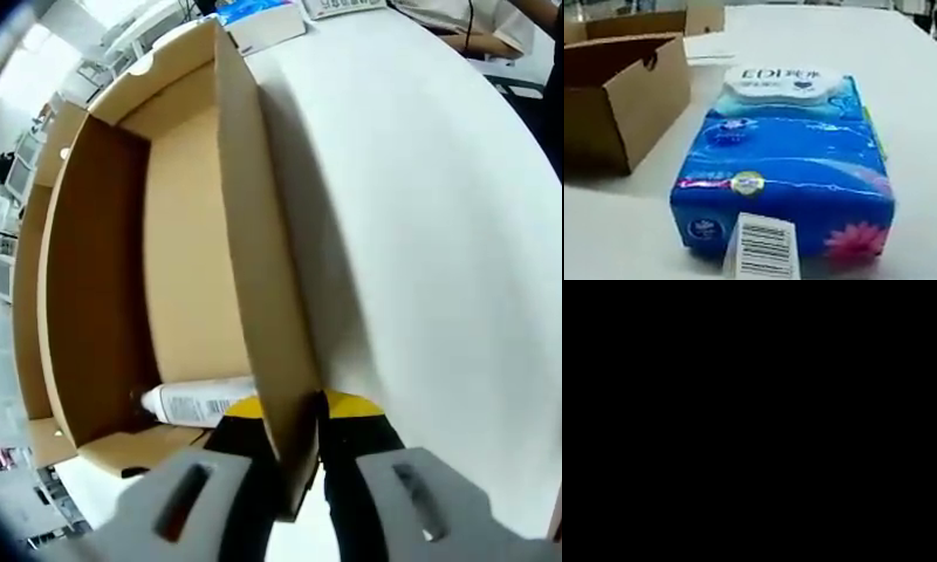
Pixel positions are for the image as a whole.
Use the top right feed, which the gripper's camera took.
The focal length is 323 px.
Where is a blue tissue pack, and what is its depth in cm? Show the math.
Pixel: (787, 162)
Opposite edges: (687, 155), (886, 173)
Span in pixels = √((886 − 687)² + (173 − 155)²) = 200 px
Real span ≈ 12.9 cm
Distance = focal length × real span ÷ span in pixels = 323 × 12.9 ÷ 200 = 20.8 cm
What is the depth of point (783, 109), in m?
0.258
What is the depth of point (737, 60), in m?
0.543
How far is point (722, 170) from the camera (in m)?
0.196
